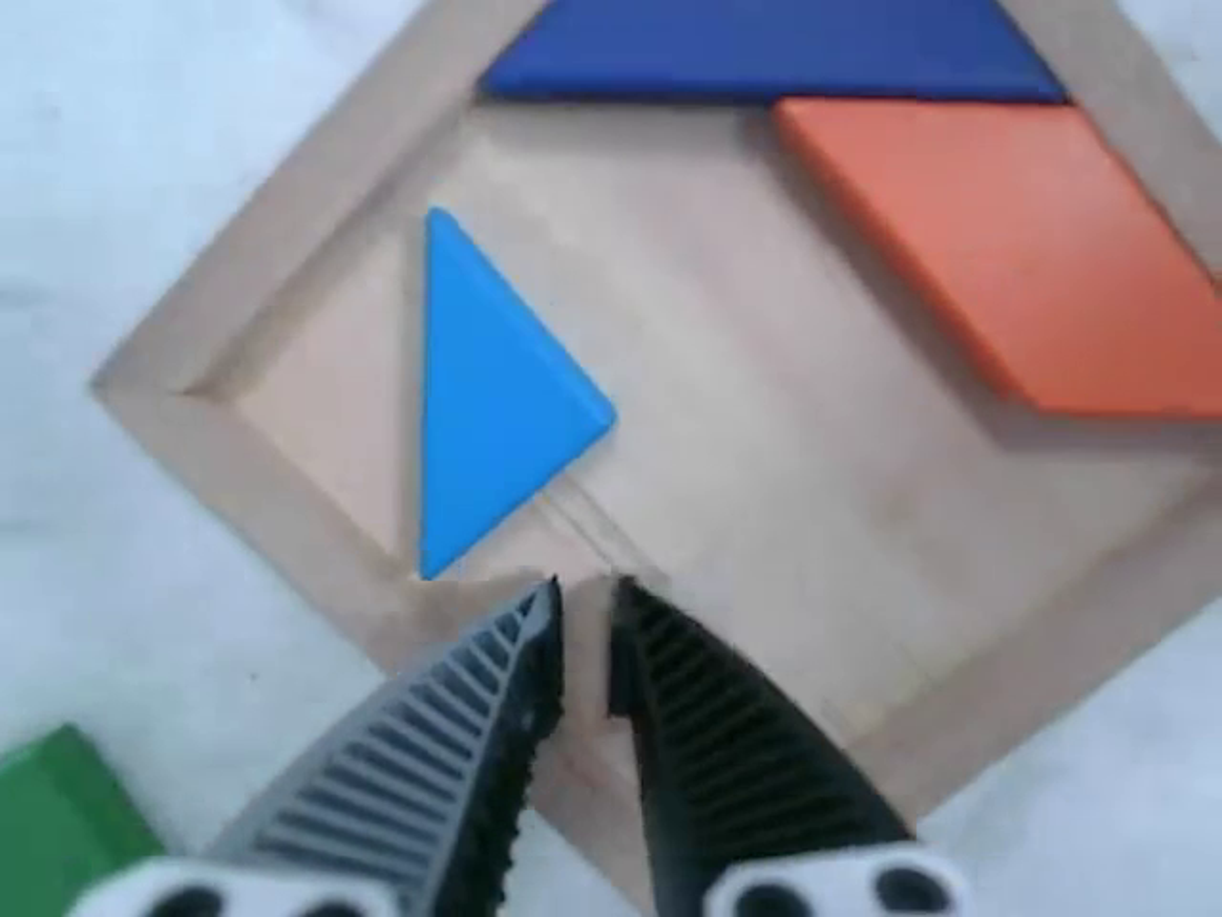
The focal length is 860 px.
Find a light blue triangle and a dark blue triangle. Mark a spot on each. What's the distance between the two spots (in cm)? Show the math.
Light blue triangle: at (495, 392), depth ~ 11.1 cm
Dark blue triangle: at (764, 46), depth ~ 9.8 cm
Difference in the image plane ~ 5.0 cm
Depth difference = 11.1 - 9.8 = 1.3 cm
Distance = sqrt(difference in the image plane**2 + depth difference**2) = sqrt(5.0**2 + 1.3**2) = 5.2 cm
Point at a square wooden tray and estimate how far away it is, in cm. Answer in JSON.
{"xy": [251, 478], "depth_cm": 12.1}
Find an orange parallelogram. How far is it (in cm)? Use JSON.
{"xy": [1012, 251], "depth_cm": 10.2}
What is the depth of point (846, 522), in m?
0.119
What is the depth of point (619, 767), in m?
0.128
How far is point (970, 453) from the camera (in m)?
0.116
